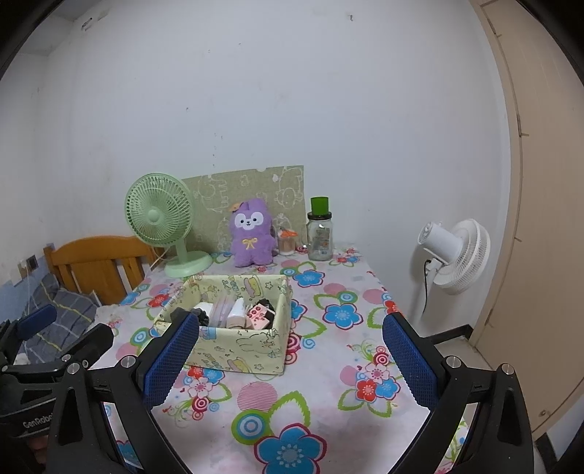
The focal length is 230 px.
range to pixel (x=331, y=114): 635 mm
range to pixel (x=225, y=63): 545 mm
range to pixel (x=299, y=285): 549 mm
